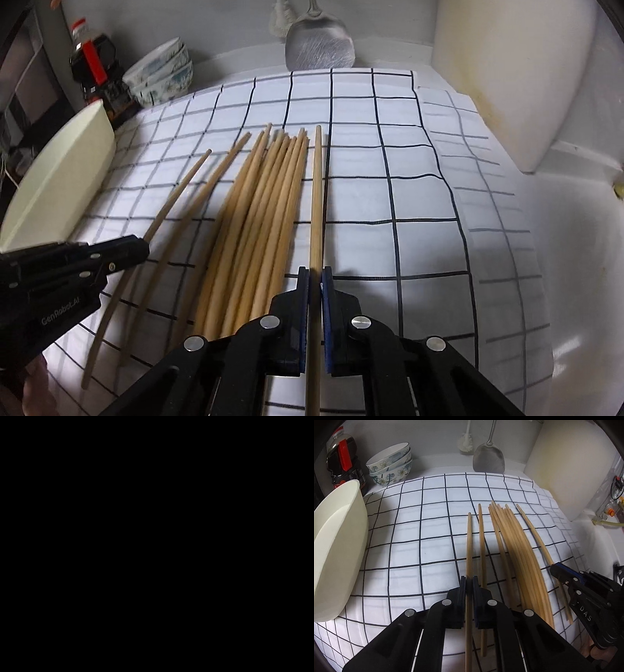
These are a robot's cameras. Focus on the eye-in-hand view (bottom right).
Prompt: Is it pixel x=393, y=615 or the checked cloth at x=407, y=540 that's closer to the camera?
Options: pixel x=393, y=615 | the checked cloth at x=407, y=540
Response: pixel x=393, y=615

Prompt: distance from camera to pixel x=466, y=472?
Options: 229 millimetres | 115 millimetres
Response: 229 millimetres

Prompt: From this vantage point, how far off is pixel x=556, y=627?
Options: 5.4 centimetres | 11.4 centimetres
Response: 11.4 centimetres

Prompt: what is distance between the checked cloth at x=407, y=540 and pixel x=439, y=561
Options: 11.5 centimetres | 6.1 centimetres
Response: 6.1 centimetres

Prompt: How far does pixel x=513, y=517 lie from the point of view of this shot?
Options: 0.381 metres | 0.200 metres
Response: 0.200 metres

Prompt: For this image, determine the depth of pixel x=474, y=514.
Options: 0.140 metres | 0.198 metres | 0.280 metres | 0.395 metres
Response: 0.198 metres

